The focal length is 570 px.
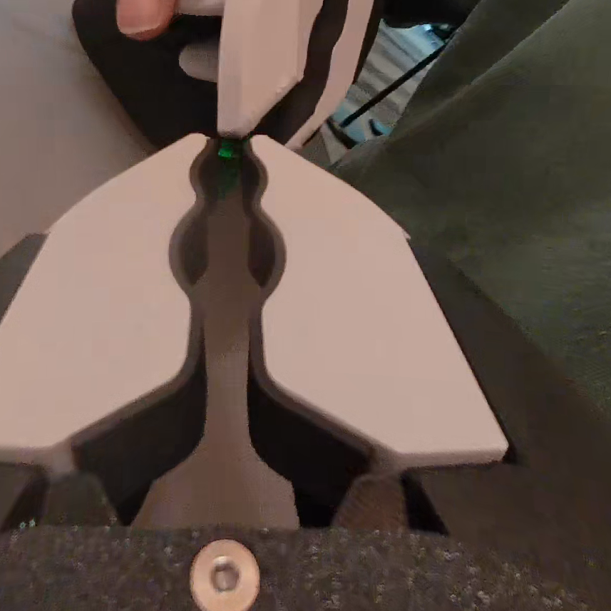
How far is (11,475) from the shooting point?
6.2 centimetres

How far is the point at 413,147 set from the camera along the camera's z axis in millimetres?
263

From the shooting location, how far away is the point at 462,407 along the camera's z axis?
2.97 inches

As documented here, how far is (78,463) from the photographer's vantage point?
6.5cm

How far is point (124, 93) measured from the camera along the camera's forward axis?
246mm

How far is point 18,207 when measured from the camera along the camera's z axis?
0.615 ft

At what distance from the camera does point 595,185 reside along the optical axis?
21.4 centimetres

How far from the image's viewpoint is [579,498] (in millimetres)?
69

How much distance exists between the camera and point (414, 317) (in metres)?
0.09
